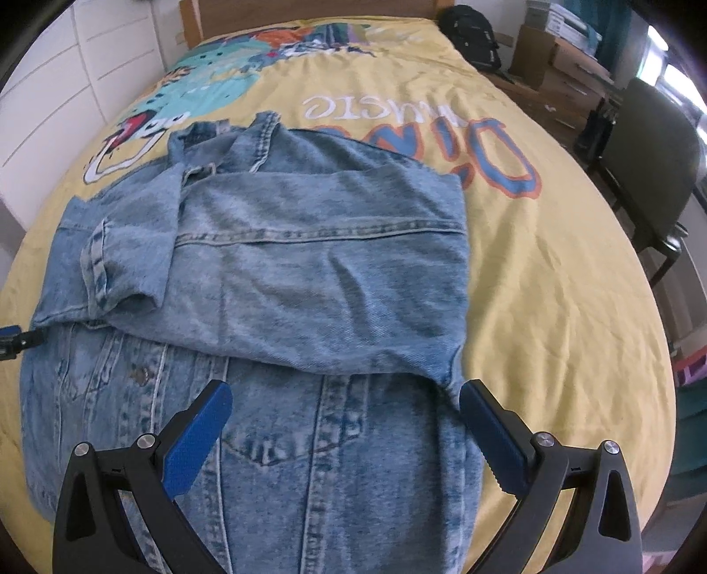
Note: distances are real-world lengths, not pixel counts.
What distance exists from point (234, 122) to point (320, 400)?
426 millimetres

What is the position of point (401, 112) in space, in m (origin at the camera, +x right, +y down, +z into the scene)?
(0.084, -0.298, 0.353)

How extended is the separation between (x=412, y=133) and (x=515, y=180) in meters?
0.152

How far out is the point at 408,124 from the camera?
32.9cm

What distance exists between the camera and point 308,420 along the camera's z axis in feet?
0.514

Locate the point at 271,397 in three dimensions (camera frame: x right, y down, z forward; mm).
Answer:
(-49, 61, 162)

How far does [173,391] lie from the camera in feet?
0.522

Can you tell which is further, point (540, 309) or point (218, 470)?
point (540, 309)

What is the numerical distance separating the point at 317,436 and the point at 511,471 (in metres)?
0.118

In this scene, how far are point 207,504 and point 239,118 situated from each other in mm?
491

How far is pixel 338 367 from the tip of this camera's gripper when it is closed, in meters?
0.032

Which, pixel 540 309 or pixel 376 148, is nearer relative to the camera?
pixel 540 309

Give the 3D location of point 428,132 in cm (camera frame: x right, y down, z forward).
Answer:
(11.3, -23.6, 32.0)

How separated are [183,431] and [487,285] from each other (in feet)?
0.710

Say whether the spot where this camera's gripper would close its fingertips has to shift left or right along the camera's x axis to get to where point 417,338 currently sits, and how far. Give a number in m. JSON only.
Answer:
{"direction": "right", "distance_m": 0.043}

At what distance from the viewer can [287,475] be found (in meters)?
0.139

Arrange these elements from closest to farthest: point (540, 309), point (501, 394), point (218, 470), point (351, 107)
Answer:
point (218, 470), point (501, 394), point (540, 309), point (351, 107)

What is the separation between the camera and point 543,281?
20.2 cm

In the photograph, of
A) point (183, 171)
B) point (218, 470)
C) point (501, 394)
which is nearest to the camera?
point (218, 470)

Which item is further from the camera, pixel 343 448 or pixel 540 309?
pixel 540 309

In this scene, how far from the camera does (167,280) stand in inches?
7.74

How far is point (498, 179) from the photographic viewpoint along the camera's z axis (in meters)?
0.265

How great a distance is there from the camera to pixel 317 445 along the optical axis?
149mm

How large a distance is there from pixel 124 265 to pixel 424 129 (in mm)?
394

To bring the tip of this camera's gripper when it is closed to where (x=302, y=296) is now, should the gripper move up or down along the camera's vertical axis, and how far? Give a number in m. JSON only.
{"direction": "up", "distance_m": 0.039}

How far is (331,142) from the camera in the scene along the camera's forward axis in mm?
268

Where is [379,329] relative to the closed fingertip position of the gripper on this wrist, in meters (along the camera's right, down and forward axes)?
(0.019, -0.018, 0.045)
